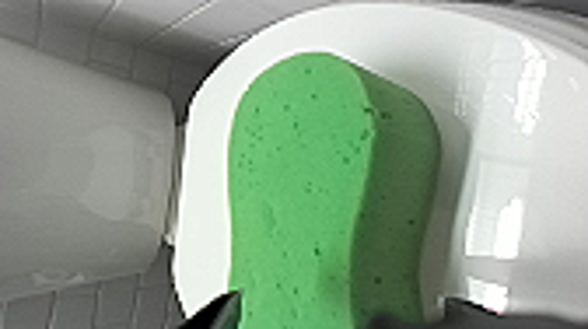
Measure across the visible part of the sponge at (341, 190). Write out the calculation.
Real size ≈ 11.7 cm
Edges: (229, 190), (432, 190)
Size in pixels = 432 − 229 = 203 px
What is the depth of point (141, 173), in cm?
49.5
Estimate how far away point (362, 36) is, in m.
0.21
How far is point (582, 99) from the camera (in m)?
0.12
